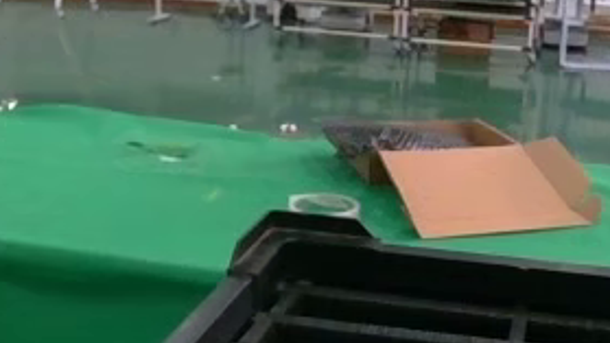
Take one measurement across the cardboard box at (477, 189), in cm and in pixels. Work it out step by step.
Real size ≈ 26.4 cm
Edge pixels: (402, 196), (589, 181)
Size in pixels = √((589 - 402)² + (196 - 181)²) = 188 px
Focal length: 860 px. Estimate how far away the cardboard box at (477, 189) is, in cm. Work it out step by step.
Depth = focal length · real size / size in pixels = 860 · 26.4 / 188 = 120.8 cm
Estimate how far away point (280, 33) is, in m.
6.80
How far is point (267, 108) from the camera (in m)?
4.69
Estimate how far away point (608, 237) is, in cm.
110.7
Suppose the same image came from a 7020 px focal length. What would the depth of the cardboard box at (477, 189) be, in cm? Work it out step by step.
Depth = focal length · real size / size in pixels = 7020 · 26.4 / 188 = 985.8 cm
